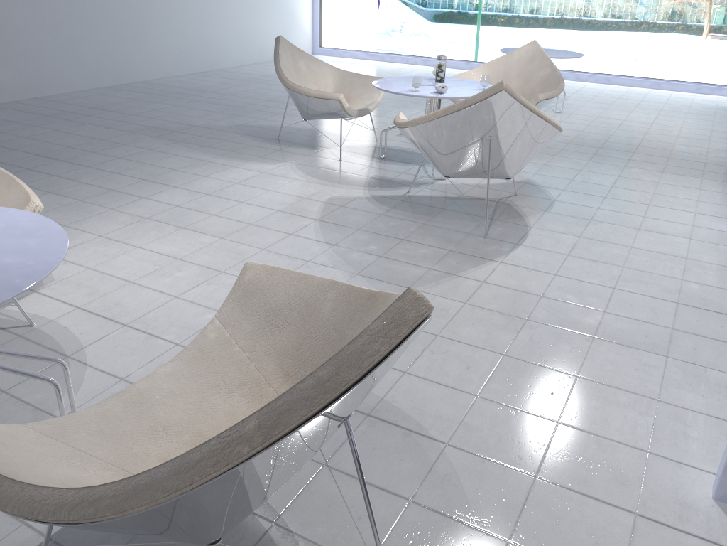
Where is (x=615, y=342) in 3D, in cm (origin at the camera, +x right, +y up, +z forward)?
(92, -25, 229)

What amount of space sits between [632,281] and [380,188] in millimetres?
1633

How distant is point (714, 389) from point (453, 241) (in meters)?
1.39

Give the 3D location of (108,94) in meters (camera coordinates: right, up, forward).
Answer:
(-2.56, 1.79, 6.33)

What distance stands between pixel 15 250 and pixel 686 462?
72.5 inches

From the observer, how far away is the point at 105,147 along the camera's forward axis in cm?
450

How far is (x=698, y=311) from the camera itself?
8.32ft

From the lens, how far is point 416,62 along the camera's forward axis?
9279mm

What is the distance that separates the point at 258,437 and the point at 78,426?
0.62 meters

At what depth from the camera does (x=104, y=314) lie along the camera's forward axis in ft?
7.71

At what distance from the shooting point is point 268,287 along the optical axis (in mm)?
1642

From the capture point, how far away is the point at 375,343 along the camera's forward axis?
0.91 metres

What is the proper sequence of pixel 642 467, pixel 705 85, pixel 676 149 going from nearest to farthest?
1. pixel 642 467
2. pixel 676 149
3. pixel 705 85

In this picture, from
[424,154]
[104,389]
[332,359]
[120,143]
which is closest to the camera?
[332,359]

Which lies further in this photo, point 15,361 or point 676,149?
point 676,149

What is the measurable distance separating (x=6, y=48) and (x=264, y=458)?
244 inches

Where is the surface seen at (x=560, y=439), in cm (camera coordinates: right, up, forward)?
(56, -47, 179)

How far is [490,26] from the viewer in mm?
10170

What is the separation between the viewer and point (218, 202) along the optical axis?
352cm

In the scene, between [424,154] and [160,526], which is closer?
[160,526]

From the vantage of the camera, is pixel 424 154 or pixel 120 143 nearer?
pixel 424 154

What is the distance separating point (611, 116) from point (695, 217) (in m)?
2.93

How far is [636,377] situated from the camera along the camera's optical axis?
2.09 metres
